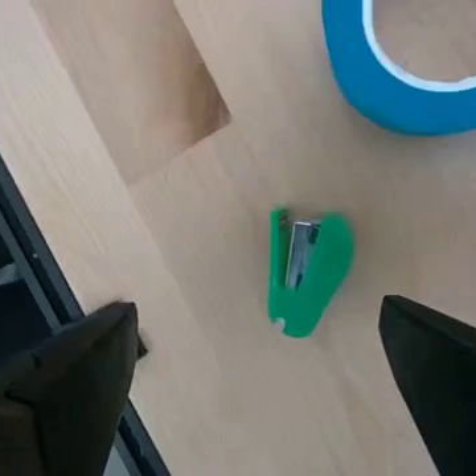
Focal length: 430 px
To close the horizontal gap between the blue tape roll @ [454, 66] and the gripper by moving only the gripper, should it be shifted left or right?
right
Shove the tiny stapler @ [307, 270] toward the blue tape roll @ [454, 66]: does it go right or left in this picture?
right
